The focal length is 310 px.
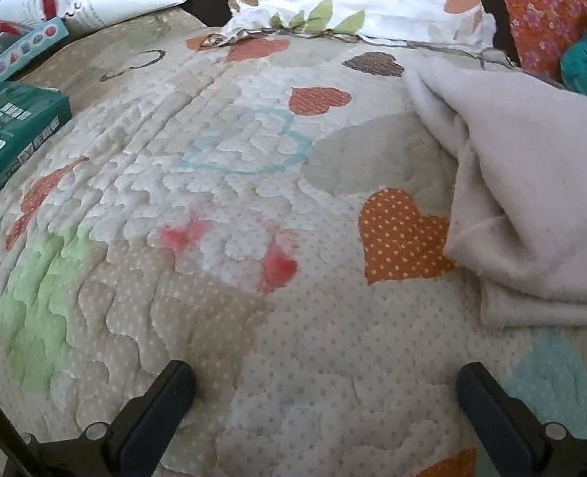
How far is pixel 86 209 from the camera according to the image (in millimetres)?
175

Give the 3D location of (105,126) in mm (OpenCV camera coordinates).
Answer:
(-193, -119, 261)

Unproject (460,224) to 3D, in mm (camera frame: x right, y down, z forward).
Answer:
(71, -7, 120)

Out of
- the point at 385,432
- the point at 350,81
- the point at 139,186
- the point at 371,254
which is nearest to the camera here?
the point at 385,432

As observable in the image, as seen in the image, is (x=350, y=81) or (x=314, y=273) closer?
(x=314, y=273)

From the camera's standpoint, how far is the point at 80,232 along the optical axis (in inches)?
6.31

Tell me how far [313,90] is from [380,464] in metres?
0.288

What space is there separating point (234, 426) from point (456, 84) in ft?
0.743

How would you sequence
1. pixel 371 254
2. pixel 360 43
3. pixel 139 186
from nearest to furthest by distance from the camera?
pixel 371 254
pixel 139 186
pixel 360 43

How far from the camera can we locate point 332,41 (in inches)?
14.40

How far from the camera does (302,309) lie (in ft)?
0.396

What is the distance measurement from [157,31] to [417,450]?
0.750 metres

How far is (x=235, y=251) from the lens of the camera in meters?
0.143

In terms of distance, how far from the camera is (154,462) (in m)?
0.066

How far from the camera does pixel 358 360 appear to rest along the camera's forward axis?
10.5 centimetres

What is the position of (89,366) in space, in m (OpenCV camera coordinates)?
(-0.092, 0.052, 0.106)

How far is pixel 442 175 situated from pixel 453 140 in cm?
3.0

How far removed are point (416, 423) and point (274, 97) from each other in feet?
0.886

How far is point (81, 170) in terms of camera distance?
7.61 inches

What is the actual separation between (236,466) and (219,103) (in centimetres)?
27.7

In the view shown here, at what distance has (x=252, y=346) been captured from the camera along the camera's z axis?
111mm

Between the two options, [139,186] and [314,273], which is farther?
[139,186]

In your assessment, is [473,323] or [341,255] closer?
[473,323]
